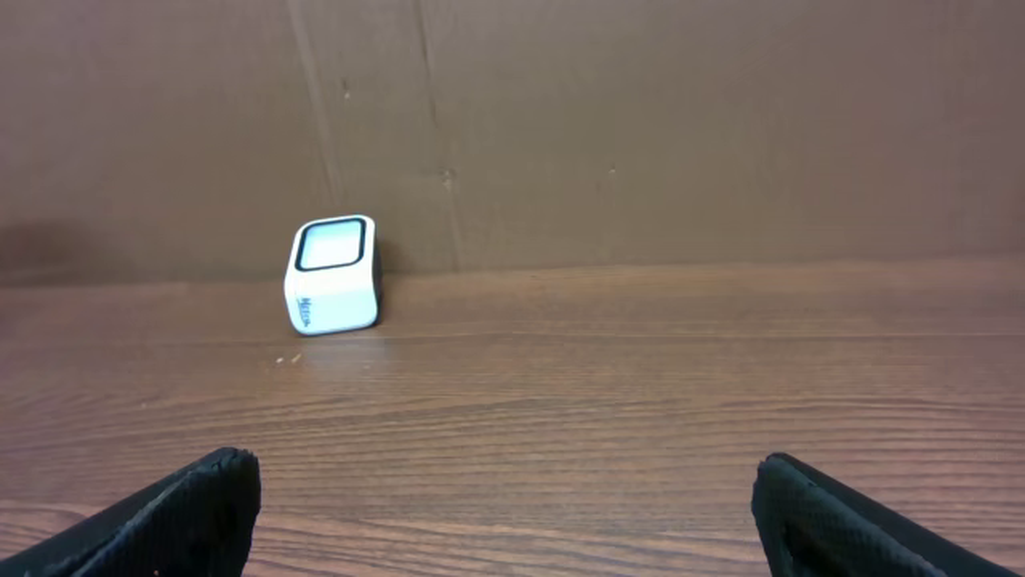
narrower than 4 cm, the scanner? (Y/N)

N.

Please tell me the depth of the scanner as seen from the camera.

It's 52.7 cm away.

